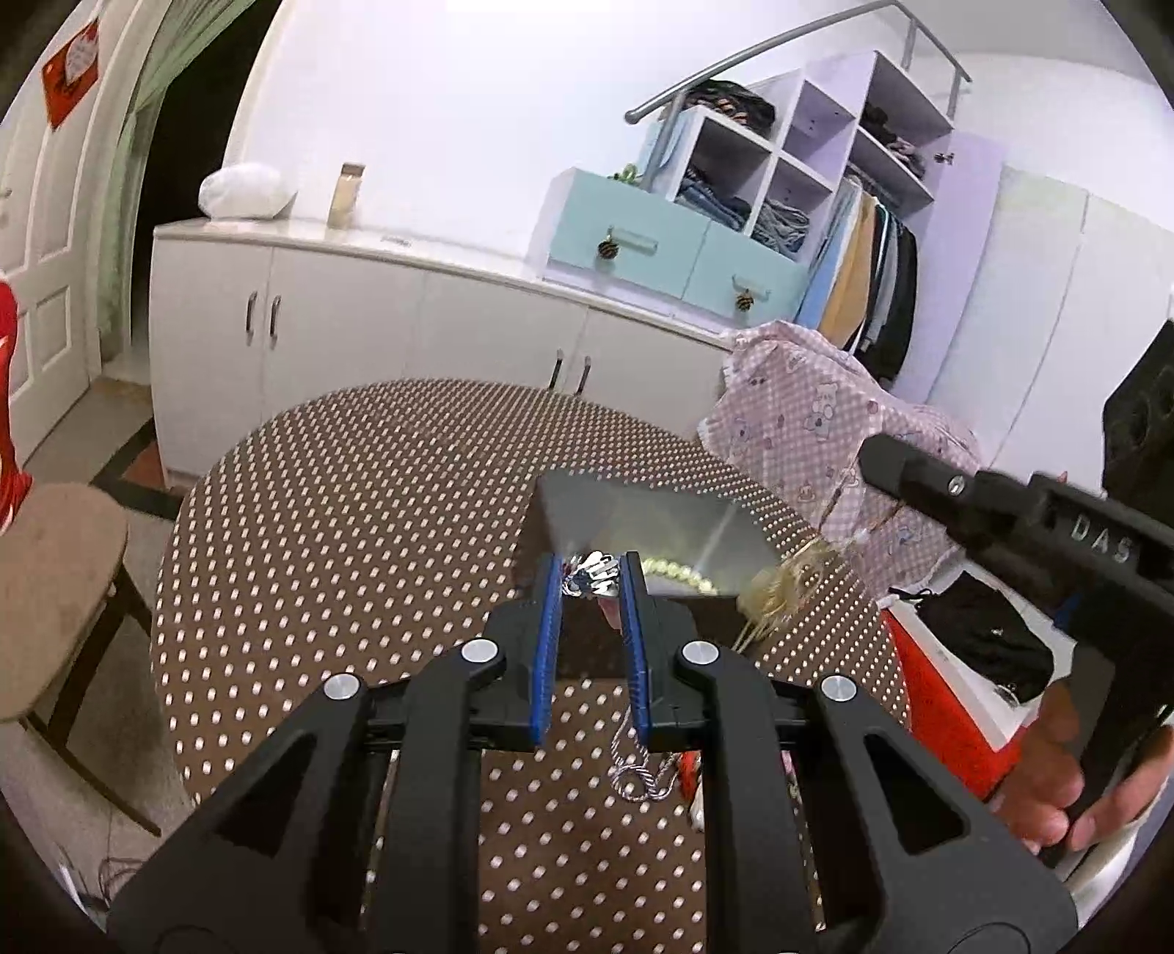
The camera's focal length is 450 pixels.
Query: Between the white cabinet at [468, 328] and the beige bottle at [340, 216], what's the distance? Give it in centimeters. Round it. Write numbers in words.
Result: fifty-eight centimetres
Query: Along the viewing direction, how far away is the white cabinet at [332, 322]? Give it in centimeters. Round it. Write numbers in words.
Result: eighty-six centimetres
